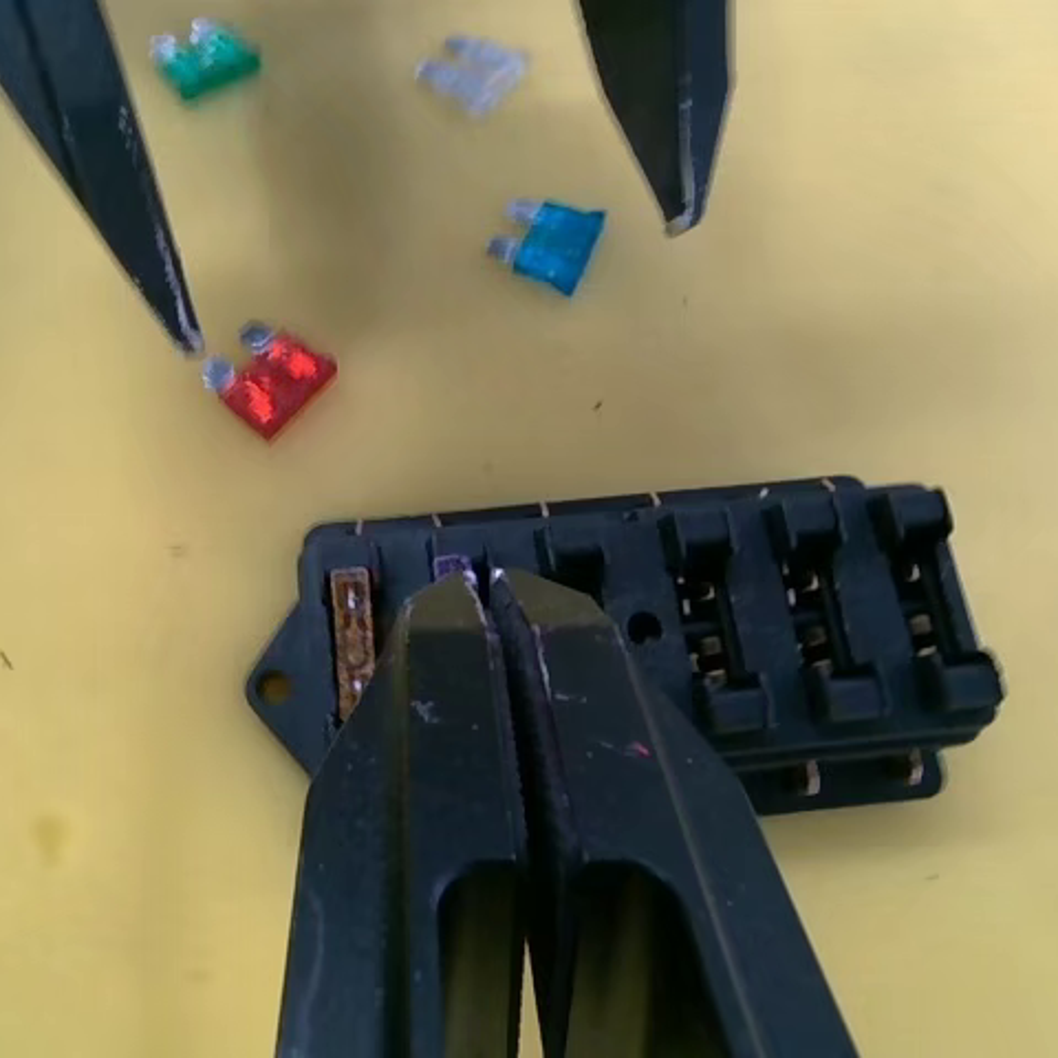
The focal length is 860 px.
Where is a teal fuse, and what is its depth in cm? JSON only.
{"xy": [554, 252], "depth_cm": 16.3}
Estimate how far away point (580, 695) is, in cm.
6.9
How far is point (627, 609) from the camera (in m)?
0.119
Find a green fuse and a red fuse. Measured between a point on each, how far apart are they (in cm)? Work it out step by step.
Green fuse: pixel (217, 56), depth ≈ 17.6 cm
Red fuse: pixel (285, 373), depth ≈ 15.1 cm
Difference in the image plane ≈ 7.3 cm
Depth difference = 17.6 - 15.1 = 2.5 cm
Total distance = sqrt(difference in the image plane^2 + depth difference^2) = sqrt(7.3^2 + 2.5^2) = 7.7 cm
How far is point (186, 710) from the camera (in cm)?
13.2
